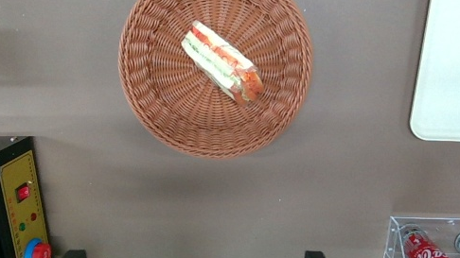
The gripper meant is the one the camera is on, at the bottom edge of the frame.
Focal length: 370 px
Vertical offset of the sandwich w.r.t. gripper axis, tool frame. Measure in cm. up by 10.0 centimetres
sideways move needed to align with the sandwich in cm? right by 0.9 centimetres
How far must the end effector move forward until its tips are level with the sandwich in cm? about 35.9 centimetres
